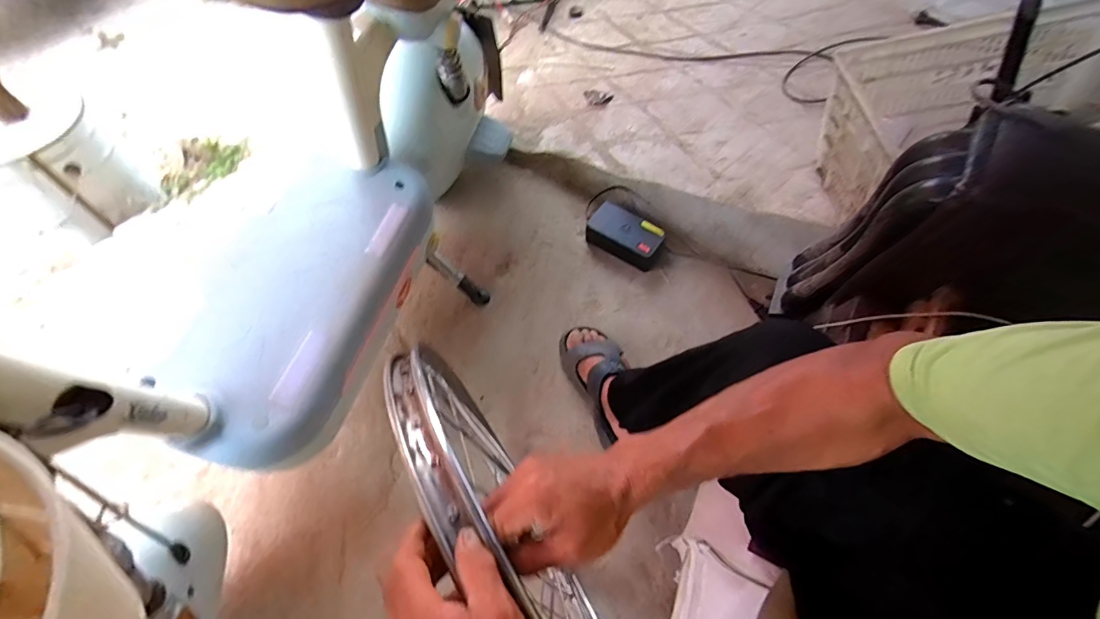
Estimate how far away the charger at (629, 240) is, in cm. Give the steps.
Endpoints: (589, 216), (659, 254)
Actual span ~ 17.8 cm
Span in the image = sqrt((659 - 589)**2 + (254 - 216)**2) = 80 px
Focal length ~ 470 px
Distance from the camera = focal length * actual span / span in the image = 470 * 17.8 / 80 = 104.6 cm
